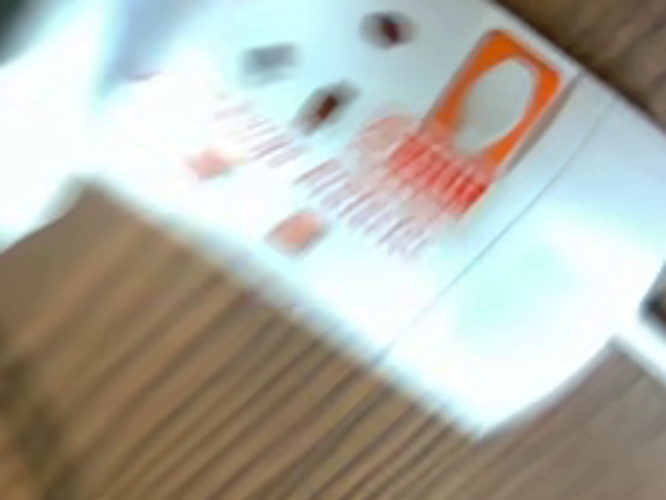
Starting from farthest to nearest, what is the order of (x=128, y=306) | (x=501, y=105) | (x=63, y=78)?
(x=128, y=306) > (x=501, y=105) > (x=63, y=78)

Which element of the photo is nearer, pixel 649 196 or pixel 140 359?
pixel 649 196

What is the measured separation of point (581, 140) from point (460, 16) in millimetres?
31

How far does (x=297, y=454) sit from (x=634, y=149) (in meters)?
0.11

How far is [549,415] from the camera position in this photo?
24.0cm

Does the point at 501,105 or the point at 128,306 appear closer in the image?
the point at 501,105

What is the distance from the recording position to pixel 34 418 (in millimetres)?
242

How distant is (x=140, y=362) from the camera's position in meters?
0.23

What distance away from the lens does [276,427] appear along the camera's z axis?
0.796ft

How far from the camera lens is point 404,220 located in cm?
19.2

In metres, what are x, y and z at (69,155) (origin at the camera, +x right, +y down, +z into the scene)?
(-0.044, -0.016, 0.159)

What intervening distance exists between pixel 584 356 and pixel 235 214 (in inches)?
2.91

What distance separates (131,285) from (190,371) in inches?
1.06

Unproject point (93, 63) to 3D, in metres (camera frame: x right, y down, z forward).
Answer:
(-0.037, -0.029, 0.145)

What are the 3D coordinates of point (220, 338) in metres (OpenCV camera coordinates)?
(-0.027, 0.021, 0.232)

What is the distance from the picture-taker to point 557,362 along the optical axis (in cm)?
20.6

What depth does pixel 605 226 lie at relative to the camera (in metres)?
0.19

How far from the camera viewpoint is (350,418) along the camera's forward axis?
0.24 meters

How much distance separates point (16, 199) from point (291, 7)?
60 mm

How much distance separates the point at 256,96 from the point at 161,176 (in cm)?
2.5

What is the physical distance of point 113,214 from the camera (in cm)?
21.9

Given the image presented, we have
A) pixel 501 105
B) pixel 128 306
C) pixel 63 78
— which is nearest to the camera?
pixel 63 78
